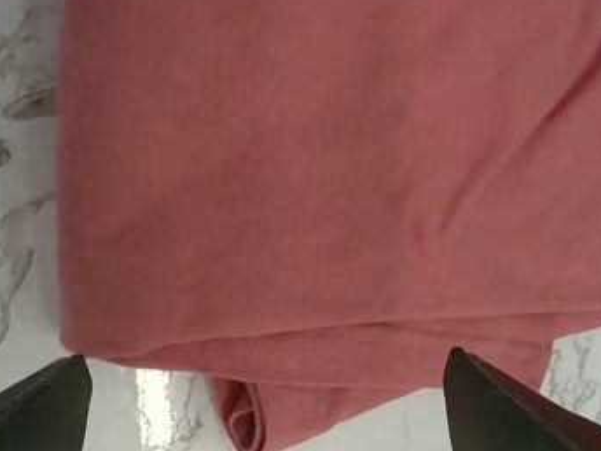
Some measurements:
In this image, the salmon t-shirt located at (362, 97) sits on the gripper's right.
The axial distance from the jaws to the salmon t-shirt is 82 millimeters.
